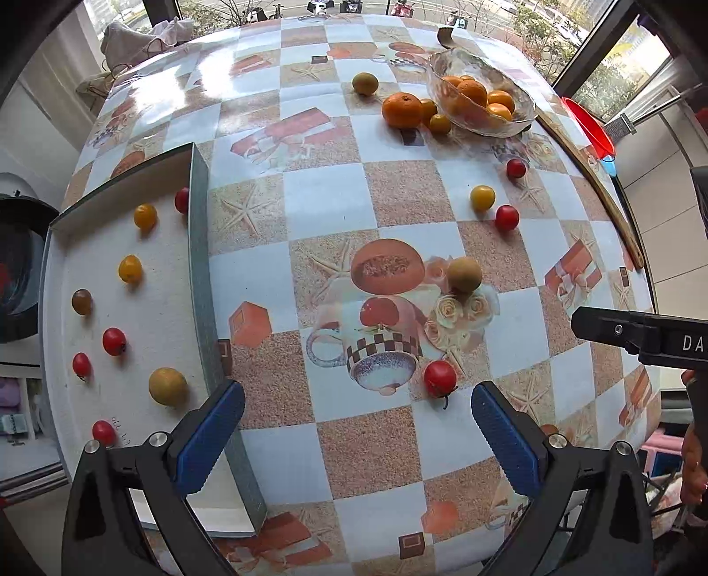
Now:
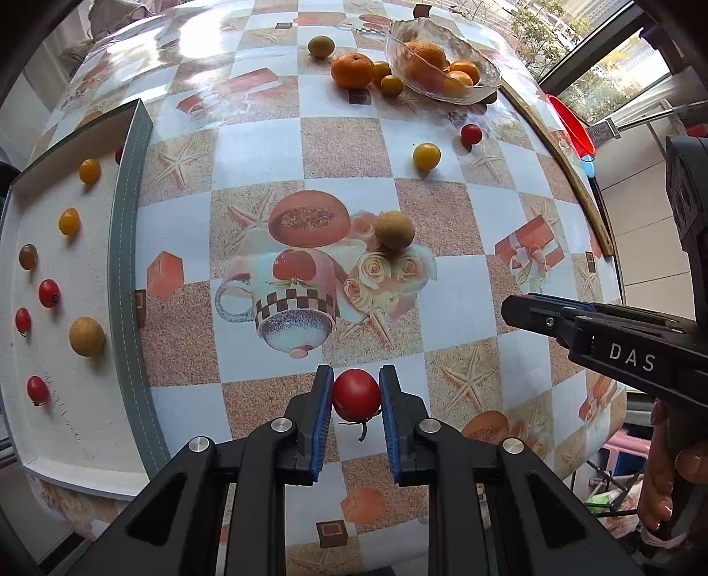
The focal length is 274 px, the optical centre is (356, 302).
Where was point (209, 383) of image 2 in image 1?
[303, 423]
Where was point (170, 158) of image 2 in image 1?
[235, 205]
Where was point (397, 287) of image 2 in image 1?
[468, 325]
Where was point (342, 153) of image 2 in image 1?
[408, 199]
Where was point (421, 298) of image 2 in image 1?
[487, 332]
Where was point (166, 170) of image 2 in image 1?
[234, 218]
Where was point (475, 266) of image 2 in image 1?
[529, 298]
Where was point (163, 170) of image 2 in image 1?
[230, 218]
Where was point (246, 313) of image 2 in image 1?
[338, 358]
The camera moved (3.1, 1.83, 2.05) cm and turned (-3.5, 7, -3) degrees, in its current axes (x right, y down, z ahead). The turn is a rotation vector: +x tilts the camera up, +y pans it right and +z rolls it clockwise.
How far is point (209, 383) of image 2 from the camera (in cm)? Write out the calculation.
Match in image 1: (303, 423)
Lens distortion: too large to triangulate
Depth by eye: about 14.5 cm
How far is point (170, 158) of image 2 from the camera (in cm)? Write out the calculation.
Match in image 1: (235, 205)
Lens distortion: too large to triangulate
Depth by eye: about 15.3 cm
